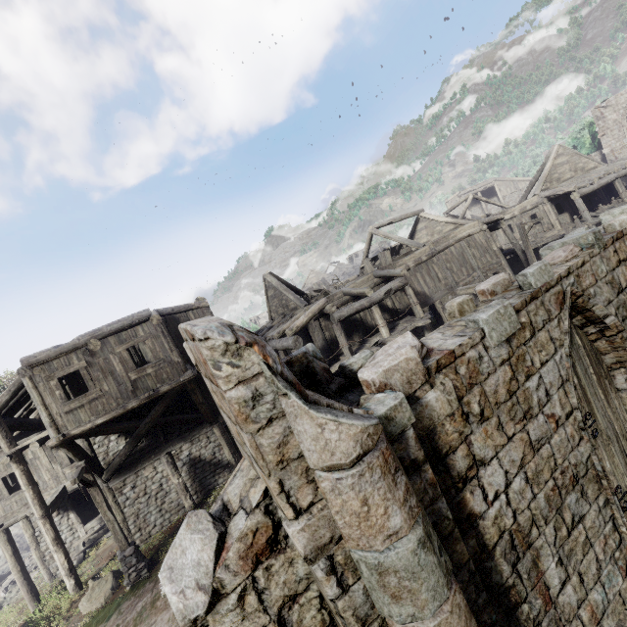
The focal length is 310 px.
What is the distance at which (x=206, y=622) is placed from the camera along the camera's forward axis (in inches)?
86.6

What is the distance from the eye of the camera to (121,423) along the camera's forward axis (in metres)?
12.5

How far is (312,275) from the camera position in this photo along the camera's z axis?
68000 mm

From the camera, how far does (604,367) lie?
537 cm

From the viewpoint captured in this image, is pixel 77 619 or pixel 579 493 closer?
pixel 579 493

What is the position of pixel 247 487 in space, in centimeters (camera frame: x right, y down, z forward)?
(-56, 148, 267)

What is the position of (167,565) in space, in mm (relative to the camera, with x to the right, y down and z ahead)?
(-1128, 1943, 2414)

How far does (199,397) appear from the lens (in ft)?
44.9

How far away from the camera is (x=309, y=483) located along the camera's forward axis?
7.54ft

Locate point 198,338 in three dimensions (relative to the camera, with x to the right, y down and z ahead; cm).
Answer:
(-77, 17, 208)

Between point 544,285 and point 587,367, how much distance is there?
1944 millimetres

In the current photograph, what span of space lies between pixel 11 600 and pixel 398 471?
2747 cm

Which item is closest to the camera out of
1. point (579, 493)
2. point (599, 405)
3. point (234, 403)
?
point (234, 403)

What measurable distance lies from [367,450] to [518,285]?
13.5 feet

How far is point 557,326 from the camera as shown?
447 centimetres

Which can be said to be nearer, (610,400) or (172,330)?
(610,400)

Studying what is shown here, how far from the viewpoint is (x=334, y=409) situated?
2.46 meters

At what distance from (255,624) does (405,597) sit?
1.13m

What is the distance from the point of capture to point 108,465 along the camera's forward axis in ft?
43.7

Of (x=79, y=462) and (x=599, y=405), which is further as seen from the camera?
(x=79, y=462)

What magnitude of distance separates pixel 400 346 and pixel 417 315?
13.7 meters

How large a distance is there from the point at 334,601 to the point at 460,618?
1015 millimetres

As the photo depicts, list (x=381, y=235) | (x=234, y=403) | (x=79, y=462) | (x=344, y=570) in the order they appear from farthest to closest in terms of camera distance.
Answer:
(x=381, y=235) → (x=79, y=462) → (x=344, y=570) → (x=234, y=403)
